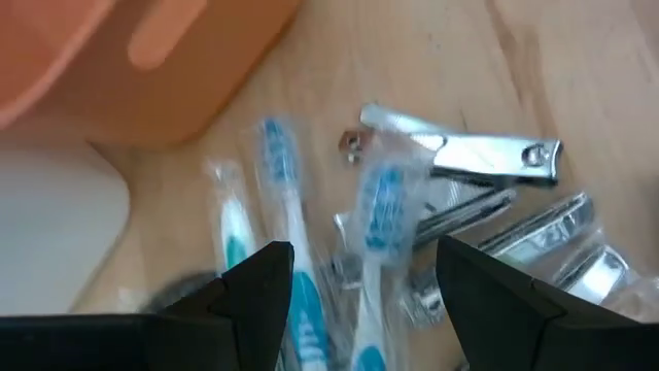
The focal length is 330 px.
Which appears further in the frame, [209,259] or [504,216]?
[209,259]

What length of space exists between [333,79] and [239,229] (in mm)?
80

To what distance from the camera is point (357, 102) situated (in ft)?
0.479

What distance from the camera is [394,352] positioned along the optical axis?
13.0 cm

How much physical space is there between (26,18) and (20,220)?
0.356 feet

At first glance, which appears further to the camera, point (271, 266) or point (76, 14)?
point (76, 14)

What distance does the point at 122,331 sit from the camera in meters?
0.036

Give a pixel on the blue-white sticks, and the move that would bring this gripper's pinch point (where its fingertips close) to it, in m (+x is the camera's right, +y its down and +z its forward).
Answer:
[298,233], offset (-0.025, 0.000, 0.033)

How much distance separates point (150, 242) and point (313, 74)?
11.3 cm

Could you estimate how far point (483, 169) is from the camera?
0.407 feet

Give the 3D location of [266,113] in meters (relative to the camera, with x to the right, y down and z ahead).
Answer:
(-0.031, -0.035, 0.156)

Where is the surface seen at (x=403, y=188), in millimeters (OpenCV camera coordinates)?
(27, 0, 129)

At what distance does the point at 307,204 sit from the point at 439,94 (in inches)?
2.85

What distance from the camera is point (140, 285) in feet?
0.532

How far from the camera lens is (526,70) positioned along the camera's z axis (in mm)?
131

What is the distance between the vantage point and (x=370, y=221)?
0.129m

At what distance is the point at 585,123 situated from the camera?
0.406 ft
